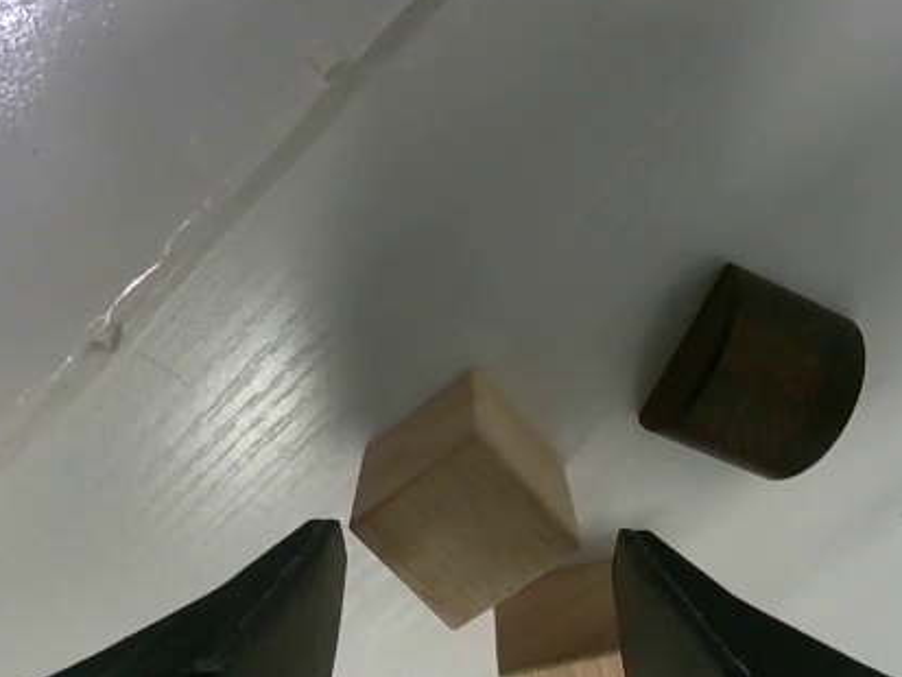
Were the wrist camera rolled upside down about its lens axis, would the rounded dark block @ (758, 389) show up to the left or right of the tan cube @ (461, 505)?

left

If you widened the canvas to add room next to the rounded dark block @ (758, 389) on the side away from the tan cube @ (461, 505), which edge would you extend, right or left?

right

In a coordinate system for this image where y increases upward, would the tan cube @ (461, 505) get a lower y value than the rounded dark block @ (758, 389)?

yes

